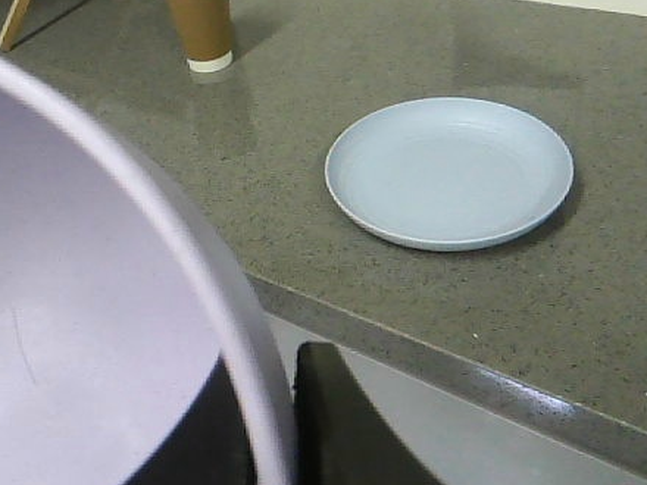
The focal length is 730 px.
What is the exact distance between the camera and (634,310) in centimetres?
57.4

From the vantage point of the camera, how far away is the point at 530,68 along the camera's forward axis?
2.799 ft

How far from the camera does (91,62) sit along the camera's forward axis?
977 millimetres

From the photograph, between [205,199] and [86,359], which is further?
[205,199]

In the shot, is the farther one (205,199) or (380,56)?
(380,56)

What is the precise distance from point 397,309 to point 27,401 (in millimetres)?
459

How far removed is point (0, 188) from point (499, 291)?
1.661 feet

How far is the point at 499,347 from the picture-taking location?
1.831ft

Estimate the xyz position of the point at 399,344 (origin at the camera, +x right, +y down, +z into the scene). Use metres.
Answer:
(0.060, 0.081, 0.585)

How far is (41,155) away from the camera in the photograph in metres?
0.133

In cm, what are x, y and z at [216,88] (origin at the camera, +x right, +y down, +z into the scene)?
(-13.2, -19.2, 89.0)

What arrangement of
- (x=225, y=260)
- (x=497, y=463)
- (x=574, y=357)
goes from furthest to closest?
(x=497, y=463) → (x=574, y=357) → (x=225, y=260)

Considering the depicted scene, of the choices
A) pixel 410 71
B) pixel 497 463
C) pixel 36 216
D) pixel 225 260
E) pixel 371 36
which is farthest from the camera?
pixel 371 36

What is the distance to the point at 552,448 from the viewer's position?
57.1 centimetres

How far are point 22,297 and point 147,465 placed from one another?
0.279ft

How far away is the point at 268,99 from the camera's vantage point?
33.88 inches

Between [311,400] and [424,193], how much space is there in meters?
0.607

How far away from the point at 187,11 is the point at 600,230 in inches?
20.87

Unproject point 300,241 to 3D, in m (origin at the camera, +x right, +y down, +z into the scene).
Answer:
(-0.021, -0.001, 0.667)

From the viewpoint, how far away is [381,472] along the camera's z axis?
0.262 feet

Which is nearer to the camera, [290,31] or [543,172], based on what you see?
[543,172]

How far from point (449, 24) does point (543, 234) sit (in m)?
0.422

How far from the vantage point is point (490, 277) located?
0.613 metres
